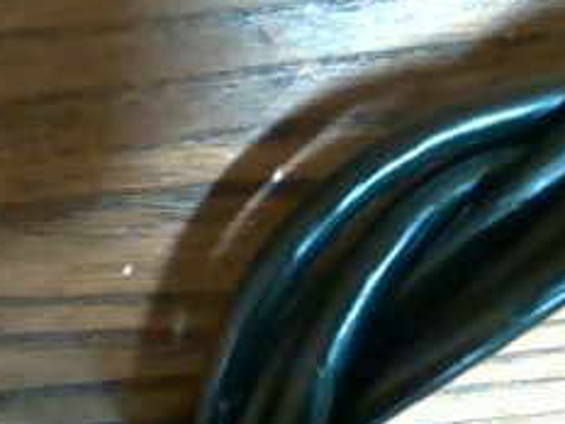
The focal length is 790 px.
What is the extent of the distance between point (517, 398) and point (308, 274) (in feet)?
0.139

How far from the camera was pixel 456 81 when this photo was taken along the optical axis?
3.38 inches

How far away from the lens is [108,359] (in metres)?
0.091

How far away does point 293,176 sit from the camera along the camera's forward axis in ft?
0.282

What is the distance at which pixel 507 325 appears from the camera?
8.0 centimetres

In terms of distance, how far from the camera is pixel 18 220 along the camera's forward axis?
8.1cm

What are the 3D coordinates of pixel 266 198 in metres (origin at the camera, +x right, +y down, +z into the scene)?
(-0.002, -0.001, 0.087)

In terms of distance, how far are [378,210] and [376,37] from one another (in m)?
0.018

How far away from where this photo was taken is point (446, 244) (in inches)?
3.22

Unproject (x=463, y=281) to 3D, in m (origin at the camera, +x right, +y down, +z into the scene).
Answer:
(0.019, 0.007, 0.083)

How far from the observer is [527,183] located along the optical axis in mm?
79

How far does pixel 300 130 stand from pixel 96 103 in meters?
0.021

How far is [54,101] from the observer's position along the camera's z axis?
77 millimetres

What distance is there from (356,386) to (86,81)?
1.65 inches

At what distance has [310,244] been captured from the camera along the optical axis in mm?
80

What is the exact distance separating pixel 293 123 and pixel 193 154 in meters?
0.011

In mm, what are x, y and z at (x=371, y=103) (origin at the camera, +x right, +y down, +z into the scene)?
(9, -12, 85)

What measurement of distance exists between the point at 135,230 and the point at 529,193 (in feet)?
0.134
